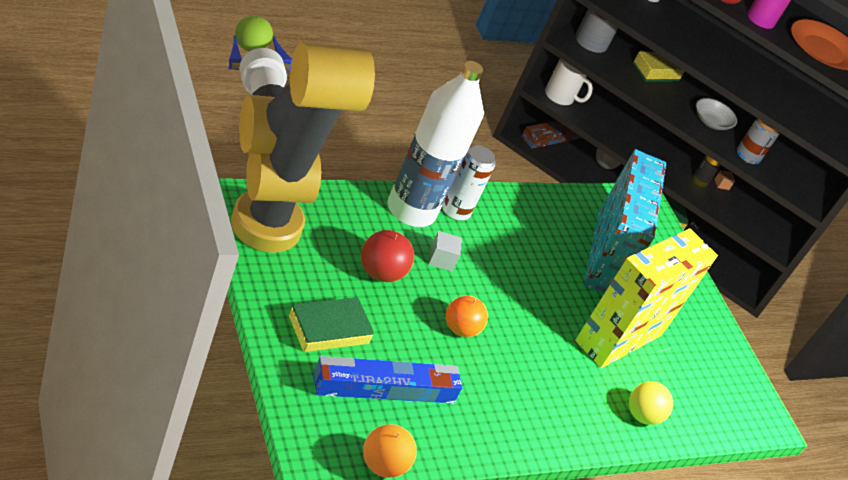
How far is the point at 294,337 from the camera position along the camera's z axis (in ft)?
6.03

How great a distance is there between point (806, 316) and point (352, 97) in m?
1.95

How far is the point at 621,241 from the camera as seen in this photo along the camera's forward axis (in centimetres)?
203.6

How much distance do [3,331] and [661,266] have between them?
4.270ft

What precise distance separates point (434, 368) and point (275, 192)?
0.35 m

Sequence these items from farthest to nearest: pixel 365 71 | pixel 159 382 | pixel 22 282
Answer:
pixel 22 282
pixel 365 71
pixel 159 382

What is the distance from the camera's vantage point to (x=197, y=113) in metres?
1.35

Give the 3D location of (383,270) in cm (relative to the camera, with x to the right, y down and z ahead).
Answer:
(-6.3, 4.7, 192.5)

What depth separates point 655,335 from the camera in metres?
2.07

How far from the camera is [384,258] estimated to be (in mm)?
1919

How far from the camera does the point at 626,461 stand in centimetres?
187.5

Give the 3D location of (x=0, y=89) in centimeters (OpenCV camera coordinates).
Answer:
(-98.0, -34.8, 288.0)

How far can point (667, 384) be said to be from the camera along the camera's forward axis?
201.6 centimetres

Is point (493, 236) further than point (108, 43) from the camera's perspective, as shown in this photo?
Yes

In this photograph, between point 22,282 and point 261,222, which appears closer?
point 261,222

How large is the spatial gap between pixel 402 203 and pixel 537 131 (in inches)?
52.55

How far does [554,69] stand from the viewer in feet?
10.95
